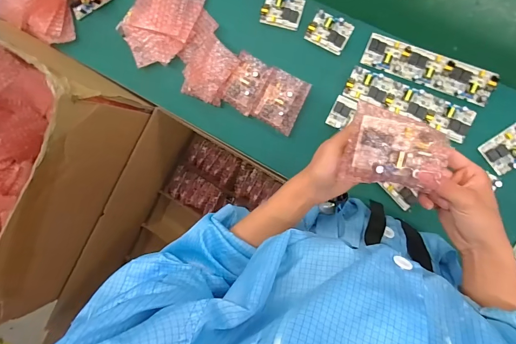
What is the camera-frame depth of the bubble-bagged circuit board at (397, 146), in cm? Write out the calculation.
Opposite edges: (348, 139), (447, 159)
Physical span across the line of sight: about 11.6 cm
Span in pixels = sqrt((447 - 348)^2 + (159 - 139)^2) = 101 px
Focal length: about 330 px
Depth = focal length * physical span / span in pixels = 330 * 11.6 / 101 = 37.9 cm
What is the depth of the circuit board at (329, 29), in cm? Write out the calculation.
Opposite edges: (310, 22), (348, 41)
Physical span across the line of sight: about 8.5 cm
Span in pixels = sqrt((348 - 310)^2 + (41 - 22)^2) = 42 px
Depth = focal length * physical span / span in pixels = 330 * 8.5 / 42 = 66.8 cm
